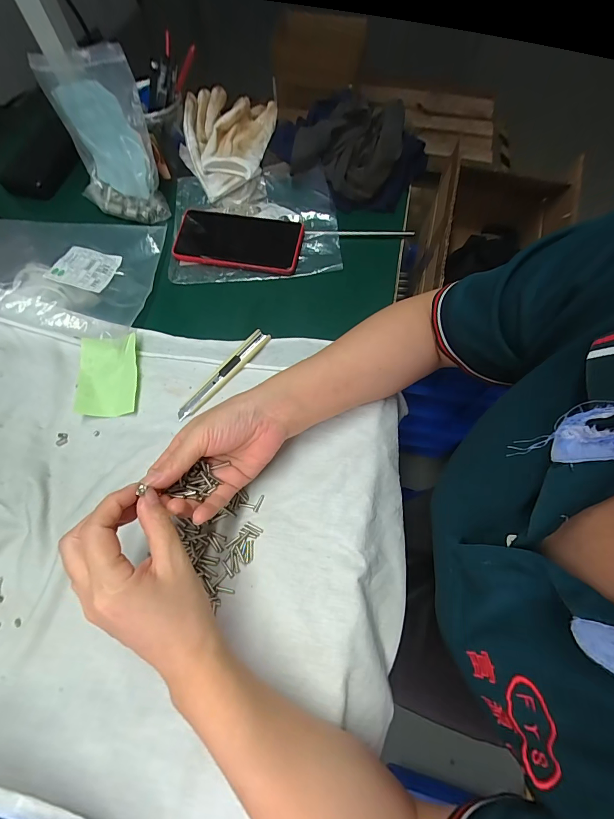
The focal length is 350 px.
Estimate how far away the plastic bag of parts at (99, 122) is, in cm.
46.0
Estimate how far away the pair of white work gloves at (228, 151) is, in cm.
50.2
